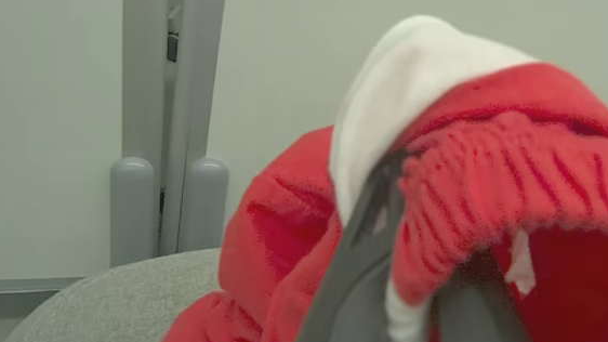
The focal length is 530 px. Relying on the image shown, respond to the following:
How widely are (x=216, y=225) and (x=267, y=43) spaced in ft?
0.682

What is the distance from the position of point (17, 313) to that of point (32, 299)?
0.020 metres

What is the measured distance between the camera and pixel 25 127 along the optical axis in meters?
0.508

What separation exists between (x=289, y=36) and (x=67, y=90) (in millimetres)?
197

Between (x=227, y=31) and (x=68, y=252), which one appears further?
(x=68, y=252)

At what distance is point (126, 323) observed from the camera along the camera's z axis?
26.5 cm

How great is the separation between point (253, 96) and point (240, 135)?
46 millimetres

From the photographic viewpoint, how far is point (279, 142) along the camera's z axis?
0.560 metres

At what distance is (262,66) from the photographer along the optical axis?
0.509 metres

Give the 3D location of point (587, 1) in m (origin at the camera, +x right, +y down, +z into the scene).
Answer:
(0.304, -0.181, 0.518)

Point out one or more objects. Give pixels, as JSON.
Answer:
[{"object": "red garment", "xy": [568, 212]}]

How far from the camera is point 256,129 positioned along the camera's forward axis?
21.61 inches

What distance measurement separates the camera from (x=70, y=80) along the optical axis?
1.604ft

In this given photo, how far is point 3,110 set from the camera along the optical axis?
1.624 feet

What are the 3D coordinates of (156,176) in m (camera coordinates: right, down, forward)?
(-0.143, 0.005, 0.558)

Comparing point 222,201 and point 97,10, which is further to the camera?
point 222,201

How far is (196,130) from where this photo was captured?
0.537m
